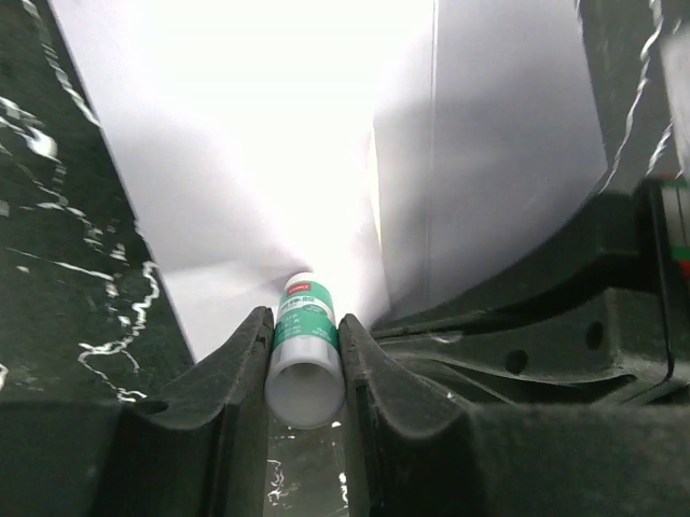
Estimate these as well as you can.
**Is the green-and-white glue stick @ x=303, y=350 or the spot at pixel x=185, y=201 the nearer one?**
That would be the green-and-white glue stick @ x=303, y=350.

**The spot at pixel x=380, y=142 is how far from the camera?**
Close to 16.9 cm.

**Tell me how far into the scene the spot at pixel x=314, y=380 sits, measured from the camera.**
It's about 11.5 cm away.

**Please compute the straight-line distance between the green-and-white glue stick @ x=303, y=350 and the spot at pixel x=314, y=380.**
They're about 0.8 cm apart.

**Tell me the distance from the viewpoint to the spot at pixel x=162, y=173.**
Close to 14.4 cm.

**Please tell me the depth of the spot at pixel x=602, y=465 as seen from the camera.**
Roughly 3.2 cm from the viewpoint.

